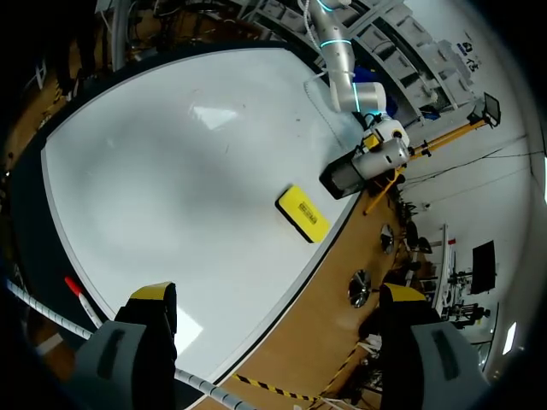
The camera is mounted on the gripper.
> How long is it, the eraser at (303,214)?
11.5 cm
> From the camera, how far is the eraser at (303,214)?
31.8 cm
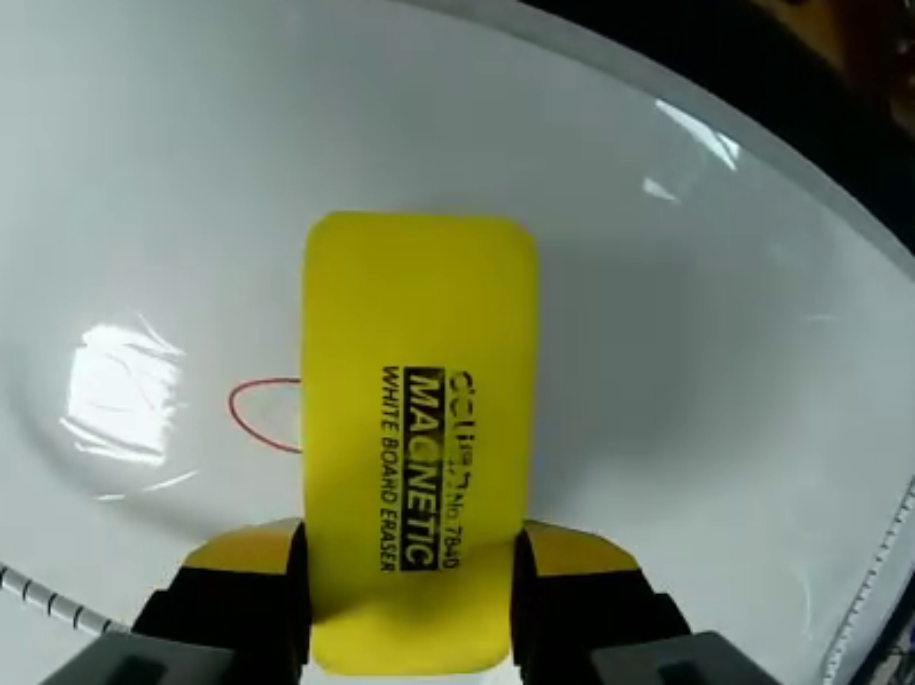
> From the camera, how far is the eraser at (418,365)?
8.8 cm
